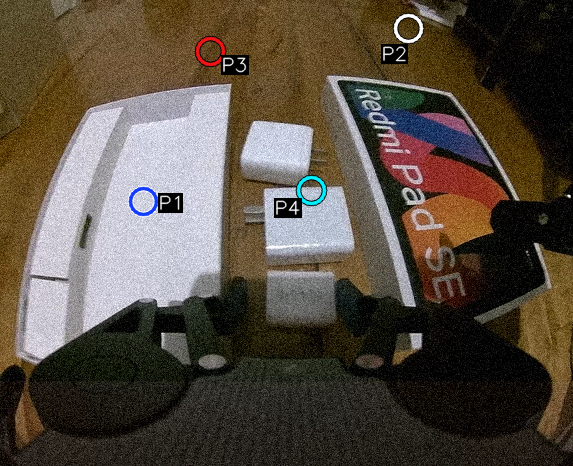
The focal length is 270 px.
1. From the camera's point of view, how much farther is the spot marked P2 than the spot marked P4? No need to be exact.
about 33 centimetres
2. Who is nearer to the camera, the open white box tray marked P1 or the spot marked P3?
the open white box tray marked P1
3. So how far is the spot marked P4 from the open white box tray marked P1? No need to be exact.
about 14 centimetres
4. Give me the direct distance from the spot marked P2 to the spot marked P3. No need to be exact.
about 53 centimetres
